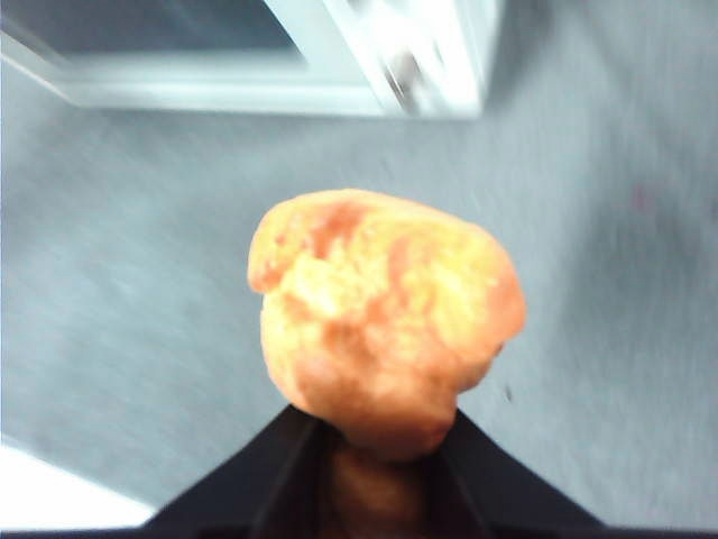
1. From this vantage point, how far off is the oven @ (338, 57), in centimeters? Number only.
28.6
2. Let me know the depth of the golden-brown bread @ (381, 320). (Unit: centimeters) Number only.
8.0
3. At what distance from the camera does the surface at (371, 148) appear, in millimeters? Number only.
354
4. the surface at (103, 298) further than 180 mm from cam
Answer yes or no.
yes
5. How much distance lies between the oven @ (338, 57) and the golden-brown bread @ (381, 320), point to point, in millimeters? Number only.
242
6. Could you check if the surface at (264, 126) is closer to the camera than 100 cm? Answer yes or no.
yes
